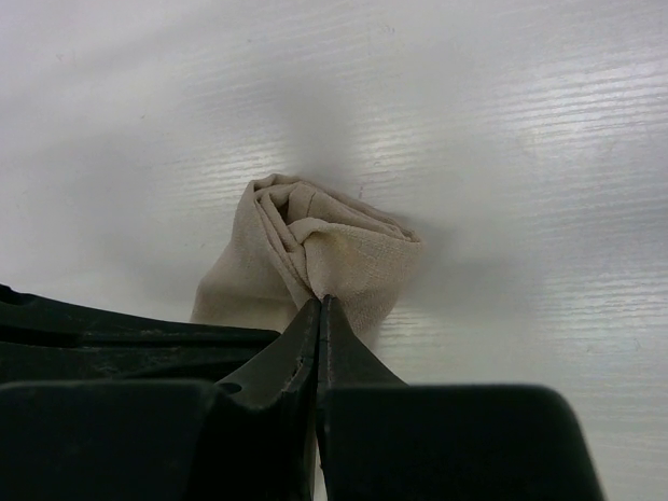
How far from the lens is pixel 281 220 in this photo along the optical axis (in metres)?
0.163

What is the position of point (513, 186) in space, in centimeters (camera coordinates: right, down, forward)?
(7.0, -2.5, 16.4)

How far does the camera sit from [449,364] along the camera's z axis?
18.7 cm

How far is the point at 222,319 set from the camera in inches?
7.64

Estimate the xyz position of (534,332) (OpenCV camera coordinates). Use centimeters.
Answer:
(8.2, 3.4, 17.3)

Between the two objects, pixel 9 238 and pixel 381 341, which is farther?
pixel 9 238

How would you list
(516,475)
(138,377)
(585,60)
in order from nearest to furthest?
1. (516,475)
2. (138,377)
3. (585,60)

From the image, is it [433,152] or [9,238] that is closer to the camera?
[433,152]

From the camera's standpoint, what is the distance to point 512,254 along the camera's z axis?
0.169m

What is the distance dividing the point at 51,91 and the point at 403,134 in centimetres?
19.3

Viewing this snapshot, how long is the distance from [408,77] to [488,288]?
9.1cm

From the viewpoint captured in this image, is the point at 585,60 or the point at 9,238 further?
the point at 9,238

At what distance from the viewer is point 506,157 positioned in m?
0.163

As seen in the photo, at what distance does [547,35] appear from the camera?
15.0 cm

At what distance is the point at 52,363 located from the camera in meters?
0.099

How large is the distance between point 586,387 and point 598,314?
32 millimetres

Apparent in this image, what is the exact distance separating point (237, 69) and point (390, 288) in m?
0.120

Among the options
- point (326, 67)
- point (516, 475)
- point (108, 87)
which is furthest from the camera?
point (108, 87)

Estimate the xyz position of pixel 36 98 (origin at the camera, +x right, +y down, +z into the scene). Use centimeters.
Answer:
(-16.3, -8.3, 23.3)

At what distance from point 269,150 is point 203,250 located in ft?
0.209

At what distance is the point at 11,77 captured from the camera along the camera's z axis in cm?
23.6

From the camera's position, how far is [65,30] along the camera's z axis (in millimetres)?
217

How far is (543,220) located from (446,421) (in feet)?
0.498
